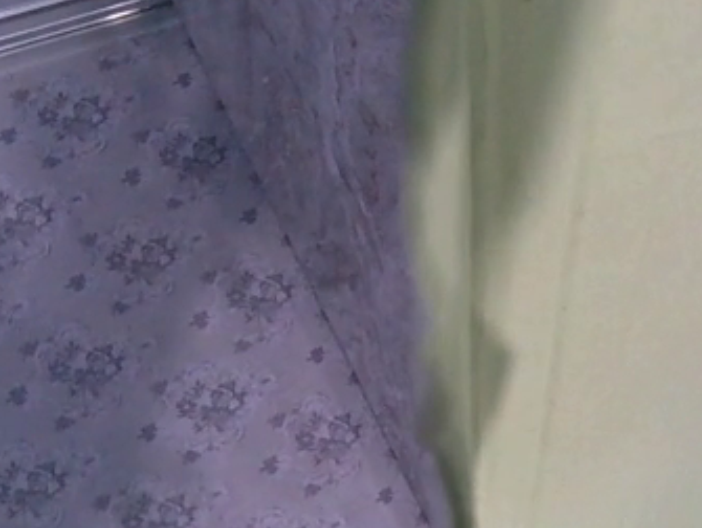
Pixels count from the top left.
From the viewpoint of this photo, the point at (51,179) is 24.4 inches away.
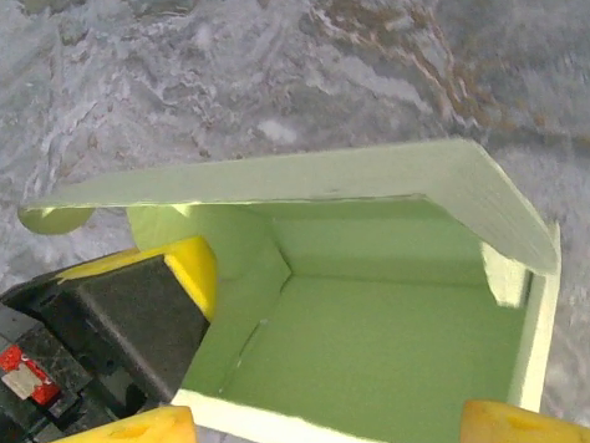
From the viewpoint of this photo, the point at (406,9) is 10.8 inches away.
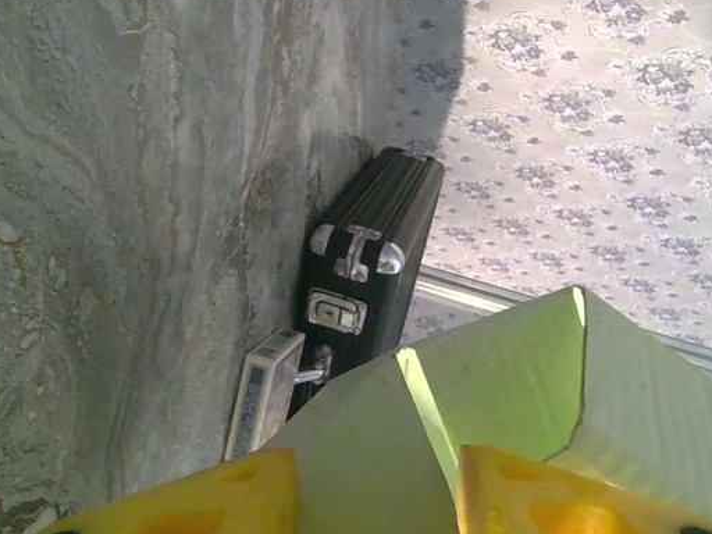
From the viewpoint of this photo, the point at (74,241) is 5.7 inches away.
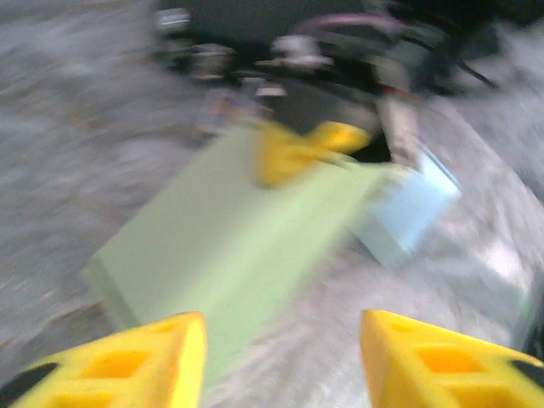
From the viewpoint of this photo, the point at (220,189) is 8.1 inches away.
